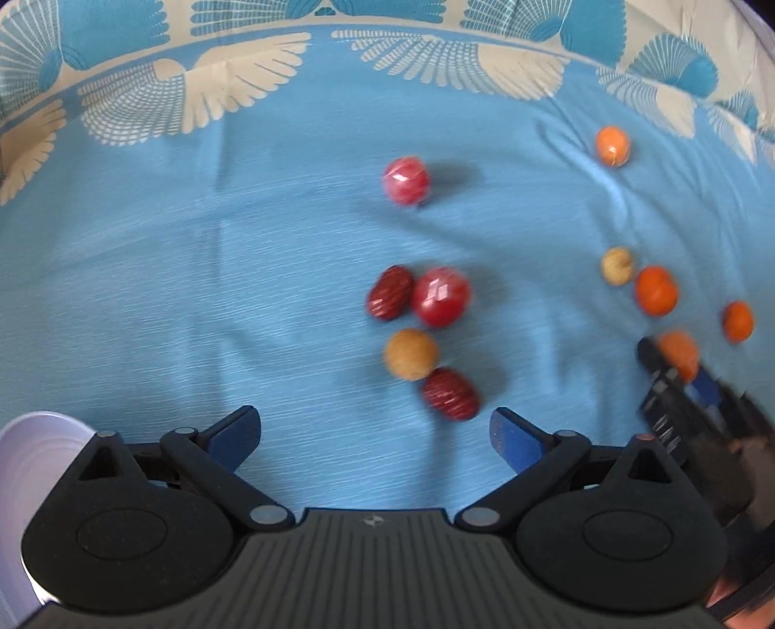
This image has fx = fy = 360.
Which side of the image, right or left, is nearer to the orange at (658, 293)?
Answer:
Right.
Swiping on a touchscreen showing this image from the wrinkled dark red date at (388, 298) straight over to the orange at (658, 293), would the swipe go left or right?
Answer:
Right.
